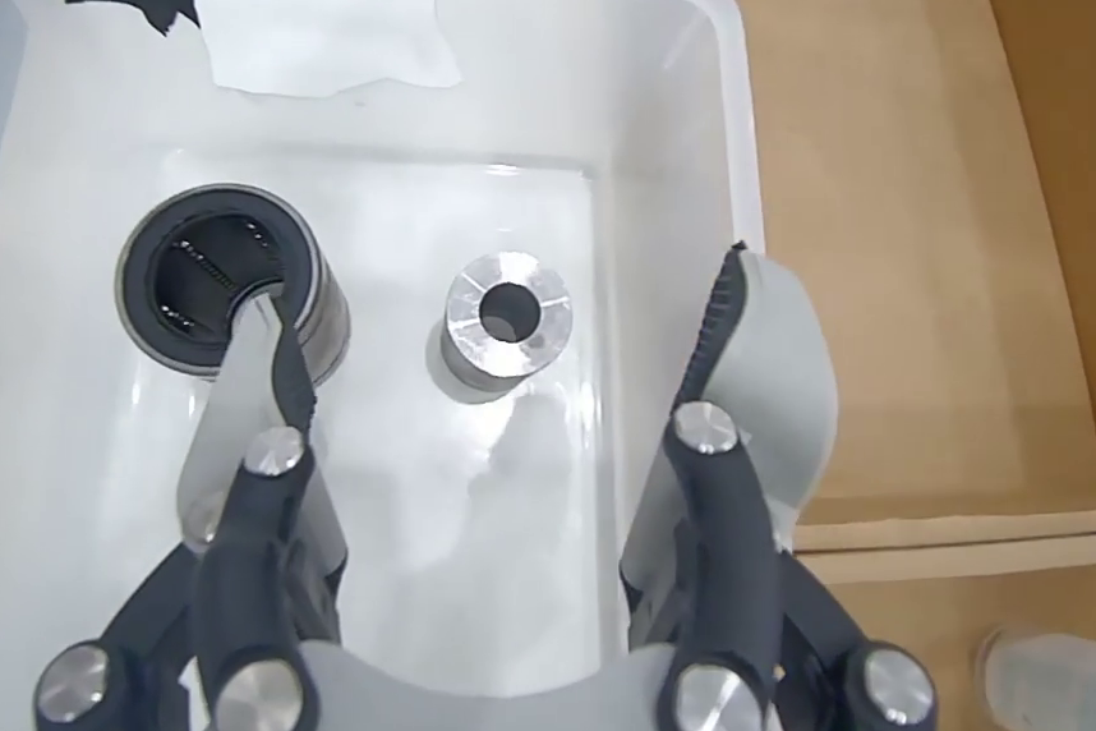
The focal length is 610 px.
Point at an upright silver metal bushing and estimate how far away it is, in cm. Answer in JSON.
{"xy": [465, 309], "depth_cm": 18.2}
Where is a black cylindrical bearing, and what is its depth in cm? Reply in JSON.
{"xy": [179, 252], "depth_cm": 16.4}
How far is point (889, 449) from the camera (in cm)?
23.5
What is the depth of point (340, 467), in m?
0.216
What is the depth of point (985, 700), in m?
0.217
